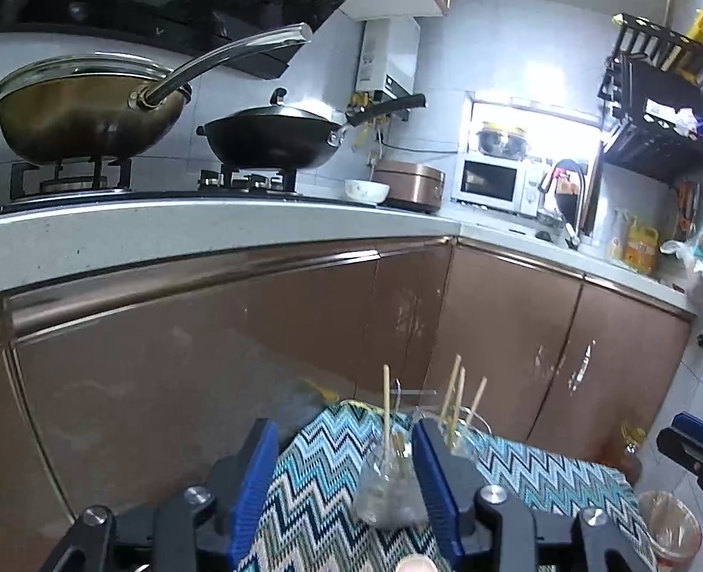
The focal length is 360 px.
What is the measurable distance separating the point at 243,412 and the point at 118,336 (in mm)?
208

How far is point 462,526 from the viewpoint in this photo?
0.066 meters

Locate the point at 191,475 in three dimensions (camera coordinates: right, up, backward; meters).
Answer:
(-0.184, -0.210, -0.334)

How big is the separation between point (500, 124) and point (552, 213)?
1.611ft

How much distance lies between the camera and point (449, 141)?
5.390 ft

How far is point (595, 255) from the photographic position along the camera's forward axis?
1376 millimetres

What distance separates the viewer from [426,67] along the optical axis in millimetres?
1620

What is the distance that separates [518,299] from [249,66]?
1102 mm

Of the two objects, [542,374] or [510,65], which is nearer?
[542,374]

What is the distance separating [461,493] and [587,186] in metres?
1.724

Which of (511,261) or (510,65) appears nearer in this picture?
(511,261)

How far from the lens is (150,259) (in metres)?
0.249

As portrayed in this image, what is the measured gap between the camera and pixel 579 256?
95.7 centimetres

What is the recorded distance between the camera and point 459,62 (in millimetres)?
1547

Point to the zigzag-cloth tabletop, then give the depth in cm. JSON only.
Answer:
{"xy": [327, 517], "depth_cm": 36.4}

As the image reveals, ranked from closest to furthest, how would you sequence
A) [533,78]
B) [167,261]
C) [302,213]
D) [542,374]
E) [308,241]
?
[167,261] → [302,213] → [308,241] → [542,374] → [533,78]

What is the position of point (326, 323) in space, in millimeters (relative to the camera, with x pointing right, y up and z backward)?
(-37, -55, -531)

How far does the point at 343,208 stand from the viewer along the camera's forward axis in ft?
1.600
